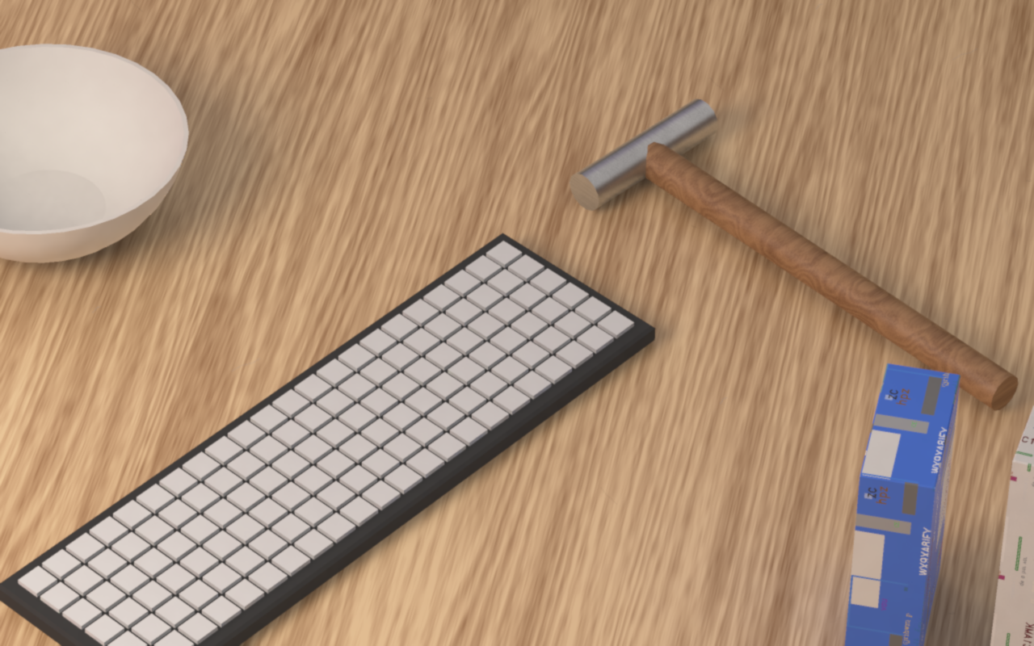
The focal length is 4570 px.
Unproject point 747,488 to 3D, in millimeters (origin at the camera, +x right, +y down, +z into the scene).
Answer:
(139, 100, 2755)

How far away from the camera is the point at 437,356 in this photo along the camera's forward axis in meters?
2.81

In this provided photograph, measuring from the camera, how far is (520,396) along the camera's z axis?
109.72 inches

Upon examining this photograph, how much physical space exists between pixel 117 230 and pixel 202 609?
304mm

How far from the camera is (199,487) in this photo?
272.5 cm

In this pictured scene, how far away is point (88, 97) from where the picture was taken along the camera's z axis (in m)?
2.96

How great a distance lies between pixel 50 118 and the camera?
2.97 metres

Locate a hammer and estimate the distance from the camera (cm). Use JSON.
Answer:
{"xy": [782, 245], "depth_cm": 288.4}

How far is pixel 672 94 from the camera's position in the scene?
3029 millimetres

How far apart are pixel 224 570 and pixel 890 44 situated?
2.193 ft

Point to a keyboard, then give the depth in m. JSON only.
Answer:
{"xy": [331, 459], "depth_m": 2.744}

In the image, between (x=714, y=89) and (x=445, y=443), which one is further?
(x=714, y=89)

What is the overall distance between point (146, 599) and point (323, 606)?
104 mm

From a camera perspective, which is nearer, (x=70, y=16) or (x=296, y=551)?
(x=296, y=551)

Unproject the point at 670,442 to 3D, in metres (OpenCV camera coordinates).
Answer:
(0.093, 0.073, 2.783)

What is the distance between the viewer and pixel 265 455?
2.75m

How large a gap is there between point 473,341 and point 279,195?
7.93 inches

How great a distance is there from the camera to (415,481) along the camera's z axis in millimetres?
2731
